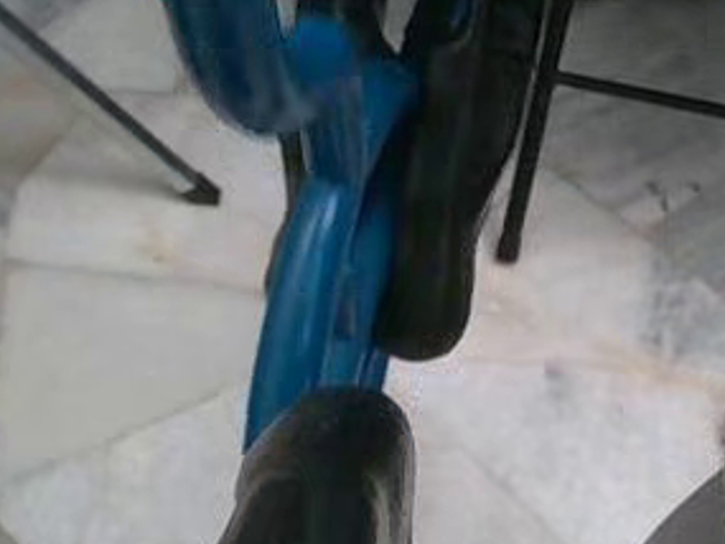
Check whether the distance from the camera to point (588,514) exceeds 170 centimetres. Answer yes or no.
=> No
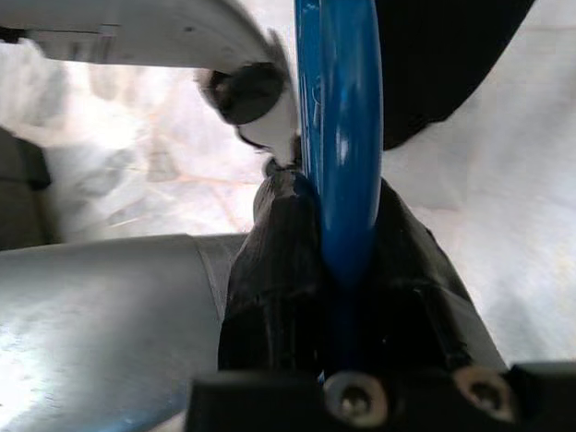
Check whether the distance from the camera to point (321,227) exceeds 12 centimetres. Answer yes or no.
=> No
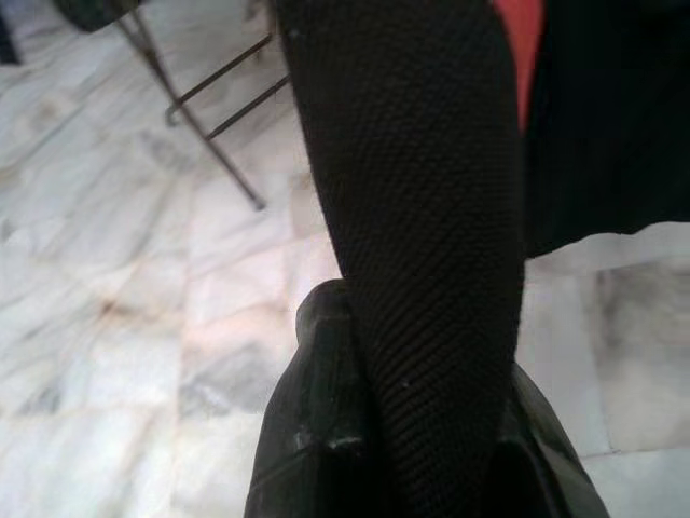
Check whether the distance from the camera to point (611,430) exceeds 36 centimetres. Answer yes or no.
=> Yes
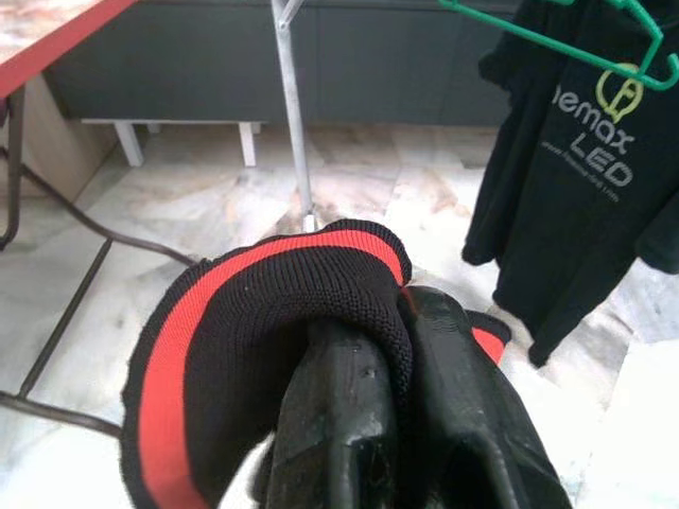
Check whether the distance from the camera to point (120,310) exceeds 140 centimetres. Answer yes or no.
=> No
